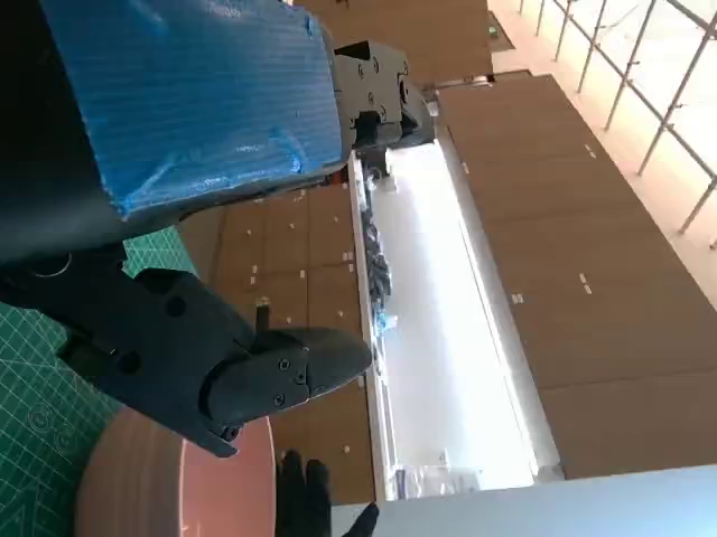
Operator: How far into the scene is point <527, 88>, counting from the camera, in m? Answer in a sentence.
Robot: Relative to the camera, point <527, 88> sits at a depth of 3.19 metres.
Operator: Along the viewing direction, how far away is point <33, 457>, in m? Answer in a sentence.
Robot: Judging by eye, point <33, 457> is 0.25 metres from the camera.
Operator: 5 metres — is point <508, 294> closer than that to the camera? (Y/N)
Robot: Y
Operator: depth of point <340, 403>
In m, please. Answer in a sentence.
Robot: Relative to the camera, point <340, 403> sits at a depth of 1.83 metres.
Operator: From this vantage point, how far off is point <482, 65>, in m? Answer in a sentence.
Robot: The z-distance from the camera to point <482, 65> is 3.24 metres.
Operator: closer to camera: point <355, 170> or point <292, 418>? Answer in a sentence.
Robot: Comparing how far point <355, 170> and point <292, 418> are from the camera, the nearer is point <292, 418>.
